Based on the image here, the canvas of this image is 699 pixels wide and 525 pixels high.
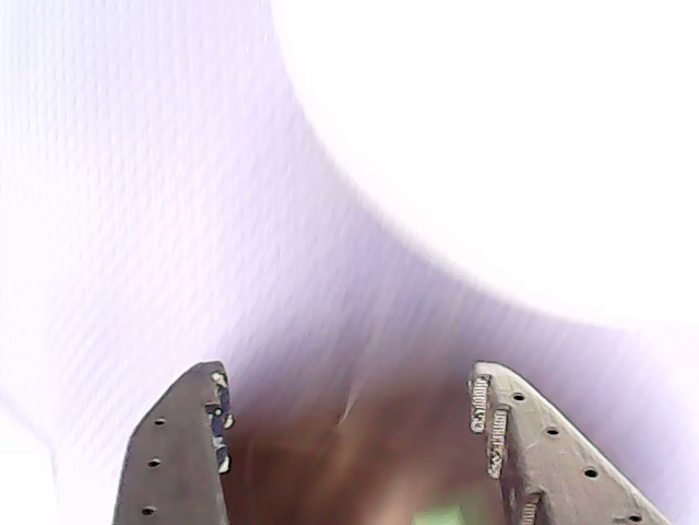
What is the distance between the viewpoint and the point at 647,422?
7.42 inches

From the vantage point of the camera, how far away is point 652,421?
18.8cm

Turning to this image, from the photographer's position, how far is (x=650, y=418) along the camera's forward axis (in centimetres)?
18.8
